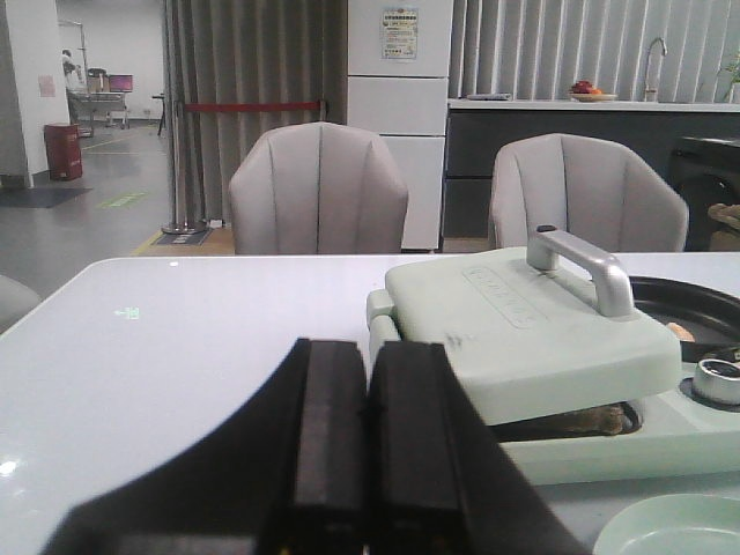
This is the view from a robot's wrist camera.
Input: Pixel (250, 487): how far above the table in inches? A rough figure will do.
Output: 9in
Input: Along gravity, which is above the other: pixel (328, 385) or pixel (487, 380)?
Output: pixel (328, 385)
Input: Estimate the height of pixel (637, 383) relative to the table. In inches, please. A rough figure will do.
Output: 4in
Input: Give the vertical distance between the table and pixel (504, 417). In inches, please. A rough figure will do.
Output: 3in
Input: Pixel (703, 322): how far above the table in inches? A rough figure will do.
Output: 2in
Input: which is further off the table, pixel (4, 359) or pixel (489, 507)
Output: pixel (489, 507)
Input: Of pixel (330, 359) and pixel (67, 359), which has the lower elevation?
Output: pixel (67, 359)
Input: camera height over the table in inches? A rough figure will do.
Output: 11in
